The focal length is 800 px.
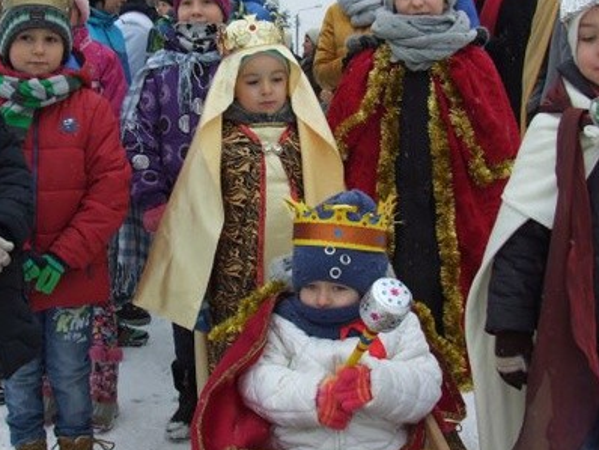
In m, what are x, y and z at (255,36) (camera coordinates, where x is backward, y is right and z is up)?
(-3.36, -0.19, 0.80)

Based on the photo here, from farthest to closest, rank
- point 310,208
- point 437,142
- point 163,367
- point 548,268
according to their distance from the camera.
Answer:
point 163,367
point 437,142
point 310,208
point 548,268

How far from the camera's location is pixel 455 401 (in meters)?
2.99

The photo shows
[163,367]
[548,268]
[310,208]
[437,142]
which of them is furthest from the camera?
[163,367]

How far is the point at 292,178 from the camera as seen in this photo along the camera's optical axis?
11.2 ft

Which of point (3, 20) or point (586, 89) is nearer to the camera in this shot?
point (586, 89)

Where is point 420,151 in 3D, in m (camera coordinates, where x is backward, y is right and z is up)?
(-3.46, 0.53, 0.32)

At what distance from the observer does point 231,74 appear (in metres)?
3.35

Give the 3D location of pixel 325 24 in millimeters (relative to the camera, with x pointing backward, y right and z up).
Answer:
(-4844, 162, 1231)

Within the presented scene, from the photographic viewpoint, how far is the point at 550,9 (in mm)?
3790

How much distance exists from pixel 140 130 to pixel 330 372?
60.2 inches

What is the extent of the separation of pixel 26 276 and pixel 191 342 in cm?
110

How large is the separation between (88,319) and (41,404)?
42 centimetres

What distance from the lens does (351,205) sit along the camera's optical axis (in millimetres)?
2783

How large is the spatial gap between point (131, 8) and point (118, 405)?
2.76 meters

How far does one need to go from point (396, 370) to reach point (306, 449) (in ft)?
1.29

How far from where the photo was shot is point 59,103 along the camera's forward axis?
3143mm

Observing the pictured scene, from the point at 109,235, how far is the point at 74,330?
0.44 m

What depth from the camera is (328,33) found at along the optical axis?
480cm

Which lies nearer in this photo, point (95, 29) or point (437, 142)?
point (437, 142)

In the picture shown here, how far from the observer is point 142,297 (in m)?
3.45

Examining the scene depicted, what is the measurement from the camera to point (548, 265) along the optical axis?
2366 millimetres
